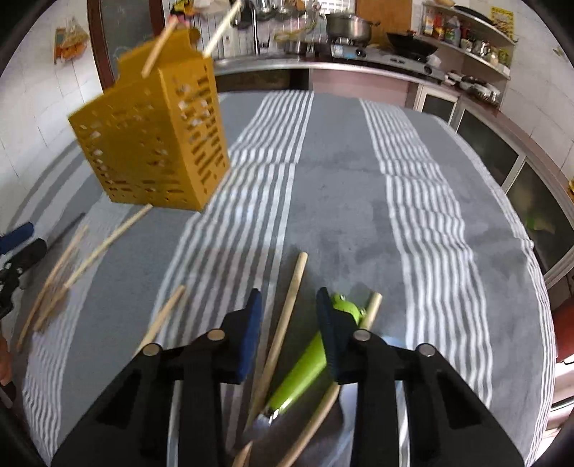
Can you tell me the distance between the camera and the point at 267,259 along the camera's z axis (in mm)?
160

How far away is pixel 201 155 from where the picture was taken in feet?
0.559

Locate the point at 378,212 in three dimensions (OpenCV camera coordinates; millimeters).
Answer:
(80, -21, 182)

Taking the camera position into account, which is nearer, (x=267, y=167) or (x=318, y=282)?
(x=318, y=282)

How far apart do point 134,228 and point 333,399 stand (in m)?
0.220

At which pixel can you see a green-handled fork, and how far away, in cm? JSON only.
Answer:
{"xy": [305, 370], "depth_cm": 10.6}

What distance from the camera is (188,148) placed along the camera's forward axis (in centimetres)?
15.1

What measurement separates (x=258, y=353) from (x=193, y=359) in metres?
0.066

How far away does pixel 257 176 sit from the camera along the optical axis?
0.709ft

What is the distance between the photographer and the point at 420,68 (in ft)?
2.441

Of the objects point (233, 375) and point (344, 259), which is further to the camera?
point (344, 259)

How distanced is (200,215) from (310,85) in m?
0.920

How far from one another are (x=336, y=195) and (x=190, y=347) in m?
0.170

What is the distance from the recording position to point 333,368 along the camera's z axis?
0.069 meters

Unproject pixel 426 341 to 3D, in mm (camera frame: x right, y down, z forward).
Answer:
(93, 71, 114)

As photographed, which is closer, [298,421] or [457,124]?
[298,421]

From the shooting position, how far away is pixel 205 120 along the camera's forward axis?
16.2 centimetres

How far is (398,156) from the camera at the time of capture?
23.8 centimetres
